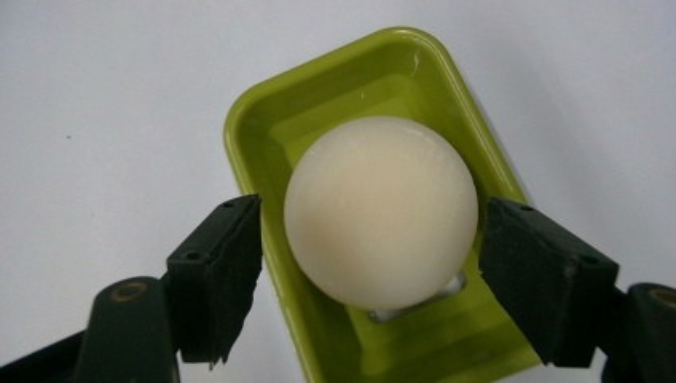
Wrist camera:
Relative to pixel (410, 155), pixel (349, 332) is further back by 2.6 centimetres.
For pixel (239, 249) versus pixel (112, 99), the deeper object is pixel (112, 99).
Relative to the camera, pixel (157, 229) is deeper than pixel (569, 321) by 10.4 centimetres.
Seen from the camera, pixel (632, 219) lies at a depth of 14.5 centimetres.
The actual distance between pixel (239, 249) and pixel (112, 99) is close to 16.2 centimetres.
